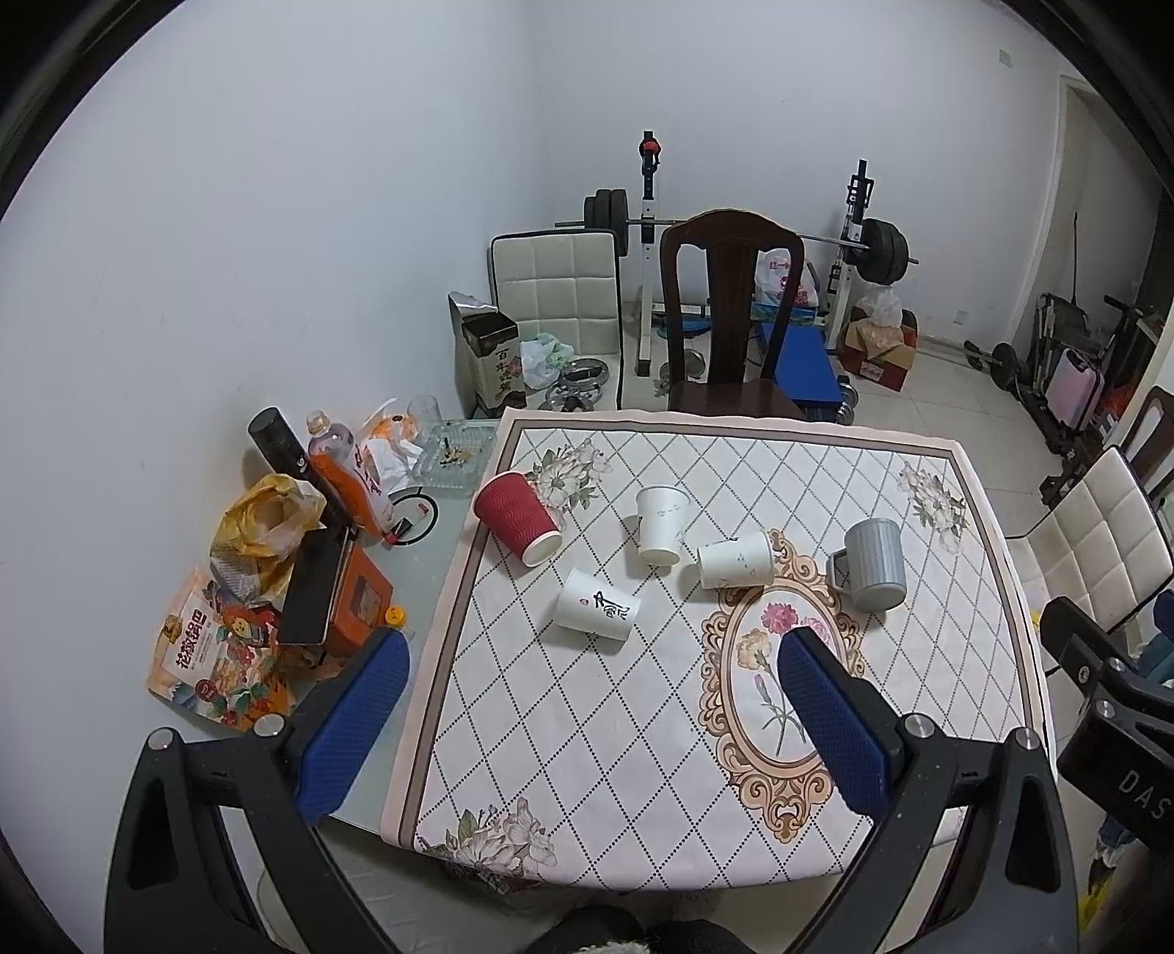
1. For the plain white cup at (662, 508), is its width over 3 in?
No
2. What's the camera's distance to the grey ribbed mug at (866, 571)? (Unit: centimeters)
47.9 cm
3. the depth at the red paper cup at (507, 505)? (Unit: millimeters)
574 mm
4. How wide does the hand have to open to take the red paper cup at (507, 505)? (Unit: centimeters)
7.3 cm
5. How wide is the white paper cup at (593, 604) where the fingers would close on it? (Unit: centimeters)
8.6 cm
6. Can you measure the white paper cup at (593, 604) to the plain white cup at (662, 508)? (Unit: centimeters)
15.7 cm
